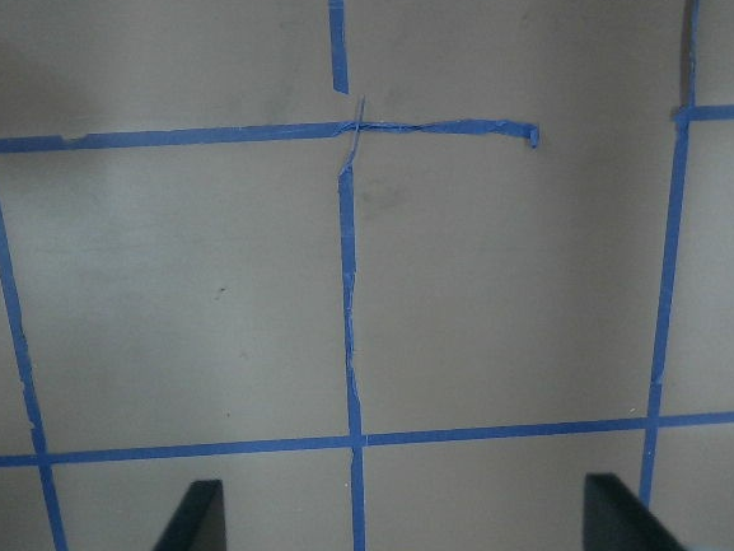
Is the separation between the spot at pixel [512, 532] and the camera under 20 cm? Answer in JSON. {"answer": false}
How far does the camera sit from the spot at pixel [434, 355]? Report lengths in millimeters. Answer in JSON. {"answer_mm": 451}
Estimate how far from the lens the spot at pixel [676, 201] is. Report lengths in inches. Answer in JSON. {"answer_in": 17.0}
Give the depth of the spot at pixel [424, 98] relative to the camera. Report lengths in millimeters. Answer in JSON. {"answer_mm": 402}
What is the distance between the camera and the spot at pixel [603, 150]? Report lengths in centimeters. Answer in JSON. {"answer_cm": 41.8}
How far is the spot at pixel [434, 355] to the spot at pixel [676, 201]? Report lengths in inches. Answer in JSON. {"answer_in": 8.2}
